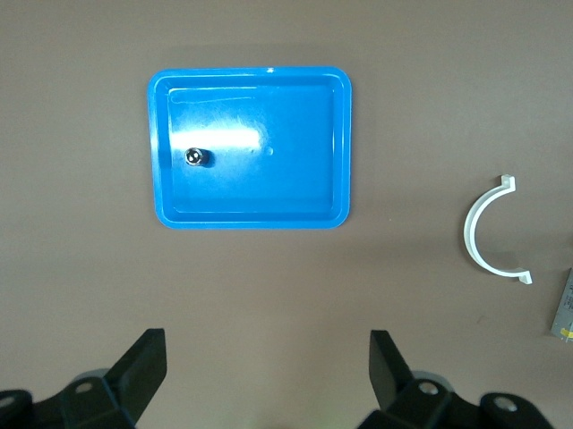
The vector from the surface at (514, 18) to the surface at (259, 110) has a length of 441 mm.
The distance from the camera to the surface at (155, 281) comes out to 644 mm.
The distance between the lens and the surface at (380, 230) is 621 mm.
